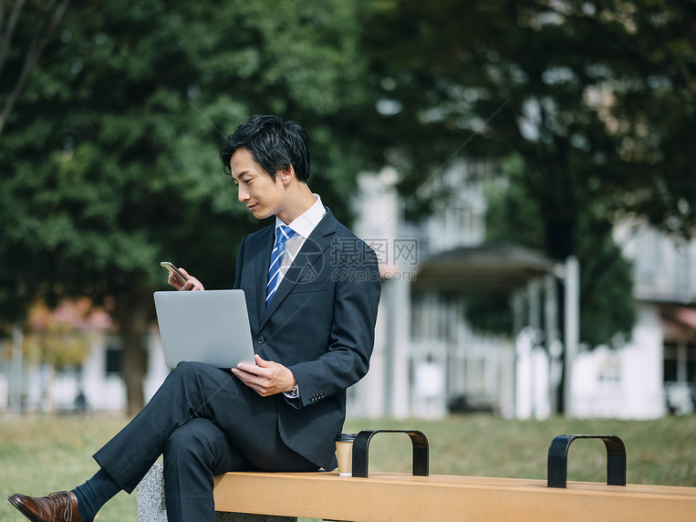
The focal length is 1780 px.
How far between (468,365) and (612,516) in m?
49.1

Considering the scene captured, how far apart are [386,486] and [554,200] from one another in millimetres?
26690

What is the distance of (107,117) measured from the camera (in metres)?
27.8

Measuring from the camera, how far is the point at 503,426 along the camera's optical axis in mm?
22438

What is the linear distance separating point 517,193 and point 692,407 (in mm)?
8117

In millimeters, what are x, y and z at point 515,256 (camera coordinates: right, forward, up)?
(2829, 30037, 69)

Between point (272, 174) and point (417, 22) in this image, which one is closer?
point (272, 174)

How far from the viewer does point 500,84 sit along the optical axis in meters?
29.2

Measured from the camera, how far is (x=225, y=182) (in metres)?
27.1

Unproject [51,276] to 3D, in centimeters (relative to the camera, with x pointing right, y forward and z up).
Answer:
(-510, 3066, -26)

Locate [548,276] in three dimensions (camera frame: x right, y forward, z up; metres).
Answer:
(3.58, 31.82, -0.29)

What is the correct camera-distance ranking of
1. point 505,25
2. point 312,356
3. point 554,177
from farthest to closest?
point 554,177 → point 505,25 → point 312,356

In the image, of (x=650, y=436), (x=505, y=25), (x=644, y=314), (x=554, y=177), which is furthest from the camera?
(x=644, y=314)

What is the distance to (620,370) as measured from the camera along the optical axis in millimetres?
64593

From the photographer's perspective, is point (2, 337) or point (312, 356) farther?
point (2, 337)

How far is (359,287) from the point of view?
6.62 meters

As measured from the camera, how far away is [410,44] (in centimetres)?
2784

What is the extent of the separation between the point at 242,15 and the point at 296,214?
2126 centimetres

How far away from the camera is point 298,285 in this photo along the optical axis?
22.1ft

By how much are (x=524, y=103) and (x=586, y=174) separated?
70.8 inches

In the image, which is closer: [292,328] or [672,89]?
[292,328]

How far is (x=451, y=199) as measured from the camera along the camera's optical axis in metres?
35.0

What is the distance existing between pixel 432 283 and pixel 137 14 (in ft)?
28.4
